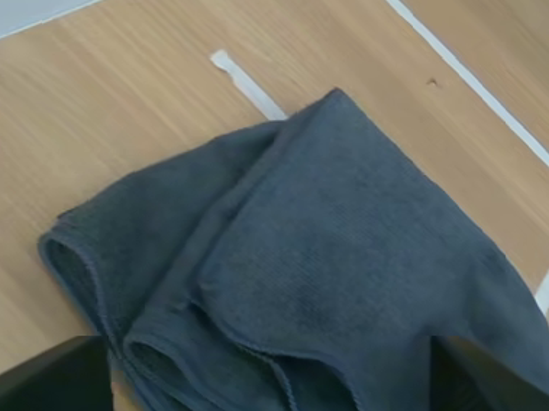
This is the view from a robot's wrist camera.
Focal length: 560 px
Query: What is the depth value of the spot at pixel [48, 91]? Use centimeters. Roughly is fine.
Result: 26 centimeters
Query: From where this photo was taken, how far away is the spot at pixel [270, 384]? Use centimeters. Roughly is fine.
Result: 23 centimeters
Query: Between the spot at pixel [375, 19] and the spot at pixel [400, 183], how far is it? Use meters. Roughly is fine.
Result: 0.15 meters
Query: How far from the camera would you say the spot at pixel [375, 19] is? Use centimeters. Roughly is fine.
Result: 37 centimeters
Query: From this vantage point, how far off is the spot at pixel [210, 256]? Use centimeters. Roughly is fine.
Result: 24 centimeters
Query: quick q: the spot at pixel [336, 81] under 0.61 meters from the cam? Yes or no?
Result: yes
